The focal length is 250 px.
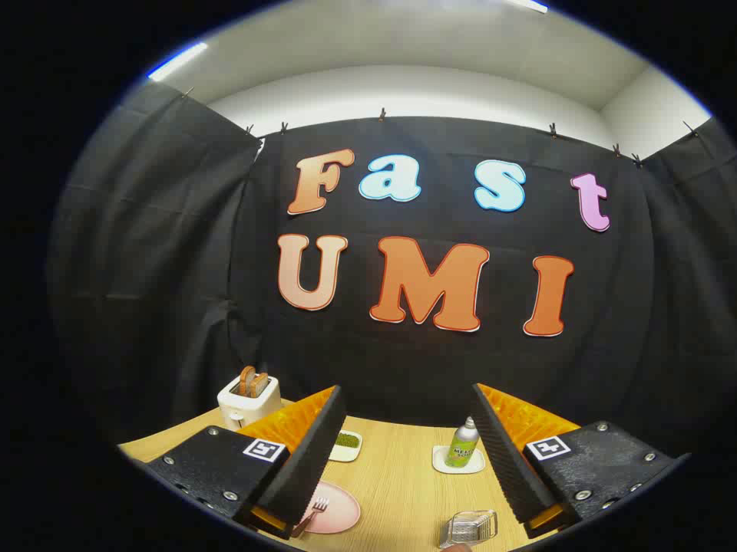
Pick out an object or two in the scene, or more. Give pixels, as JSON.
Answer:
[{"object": "counter", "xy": [403, 475]}, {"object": "plate", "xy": [339, 512]}]

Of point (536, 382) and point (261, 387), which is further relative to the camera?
point (536, 382)

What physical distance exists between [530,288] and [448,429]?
58.4 centimetres

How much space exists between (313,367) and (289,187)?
815 mm

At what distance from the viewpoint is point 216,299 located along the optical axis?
876mm

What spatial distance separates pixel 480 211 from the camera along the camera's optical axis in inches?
29.02

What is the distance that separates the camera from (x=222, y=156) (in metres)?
0.841

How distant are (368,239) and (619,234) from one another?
939 mm

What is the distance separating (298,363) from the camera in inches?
34.88

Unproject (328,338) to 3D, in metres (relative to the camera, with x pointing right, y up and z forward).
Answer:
(-0.144, -0.249, 0.856)

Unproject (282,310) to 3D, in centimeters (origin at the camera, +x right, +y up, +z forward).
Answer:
(-33.0, -14.8, 91.7)

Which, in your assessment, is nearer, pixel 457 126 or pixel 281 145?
pixel 457 126

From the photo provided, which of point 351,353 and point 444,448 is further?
point 351,353

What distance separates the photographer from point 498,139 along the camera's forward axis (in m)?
0.746

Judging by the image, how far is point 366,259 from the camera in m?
0.829

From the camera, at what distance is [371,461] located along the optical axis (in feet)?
1.494

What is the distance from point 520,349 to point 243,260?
1.090 meters

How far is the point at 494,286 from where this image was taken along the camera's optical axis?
2.324ft
